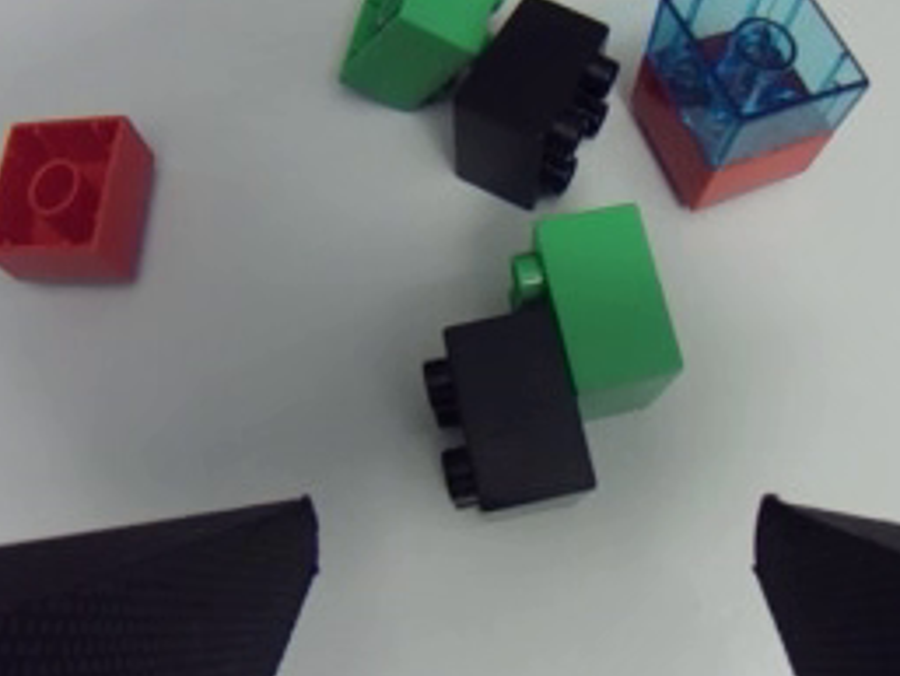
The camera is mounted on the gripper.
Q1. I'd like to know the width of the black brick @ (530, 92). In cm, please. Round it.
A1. 3 cm

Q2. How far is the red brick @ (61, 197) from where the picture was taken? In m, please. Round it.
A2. 0.15 m

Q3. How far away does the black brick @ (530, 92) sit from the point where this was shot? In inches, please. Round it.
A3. 6 in

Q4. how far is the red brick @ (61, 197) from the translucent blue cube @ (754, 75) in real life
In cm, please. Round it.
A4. 15 cm

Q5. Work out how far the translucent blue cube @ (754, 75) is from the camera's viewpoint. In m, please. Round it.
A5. 0.14 m

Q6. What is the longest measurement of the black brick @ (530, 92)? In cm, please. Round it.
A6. 4 cm

